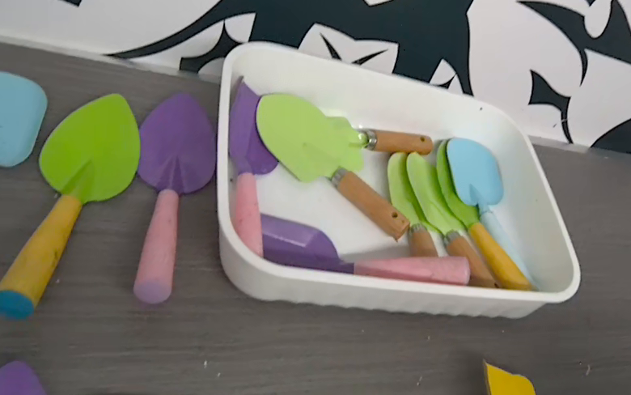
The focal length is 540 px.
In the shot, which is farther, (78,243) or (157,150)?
(157,150)

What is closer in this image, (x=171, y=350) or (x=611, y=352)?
(x=171, y=350)

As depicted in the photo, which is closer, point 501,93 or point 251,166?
point 251,166

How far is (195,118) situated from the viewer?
21.10 inches

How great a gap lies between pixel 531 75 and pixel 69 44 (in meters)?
0.559

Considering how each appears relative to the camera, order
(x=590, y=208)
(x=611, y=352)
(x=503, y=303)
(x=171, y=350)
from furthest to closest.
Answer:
(x=590, y=208) → (x=611, y=352) → (x=503, y=303) → (x=171, y=350)

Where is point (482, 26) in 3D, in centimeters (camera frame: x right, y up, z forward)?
(20.6, 19.4, 64.5)

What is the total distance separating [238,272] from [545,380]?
31.7 cm

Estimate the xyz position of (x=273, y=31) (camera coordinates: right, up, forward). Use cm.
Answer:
(-4.2, 17.1, 60.9)

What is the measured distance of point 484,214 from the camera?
1.920 ft

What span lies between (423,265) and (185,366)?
0.674ft

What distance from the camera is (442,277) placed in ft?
1.503

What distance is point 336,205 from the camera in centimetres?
54.4

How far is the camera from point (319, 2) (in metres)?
0.590

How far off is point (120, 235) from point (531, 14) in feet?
1.692

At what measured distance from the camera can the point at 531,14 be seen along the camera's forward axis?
639 mm

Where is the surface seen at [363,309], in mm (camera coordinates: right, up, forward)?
(47, -95, 488)

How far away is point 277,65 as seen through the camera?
551 mm

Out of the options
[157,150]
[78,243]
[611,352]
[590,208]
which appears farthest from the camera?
[590,208]

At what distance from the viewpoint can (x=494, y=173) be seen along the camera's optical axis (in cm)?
62.6

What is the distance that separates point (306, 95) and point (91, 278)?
0.892ft

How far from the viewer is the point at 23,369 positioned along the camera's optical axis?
35.8 centimetres

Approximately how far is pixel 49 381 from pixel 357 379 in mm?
223
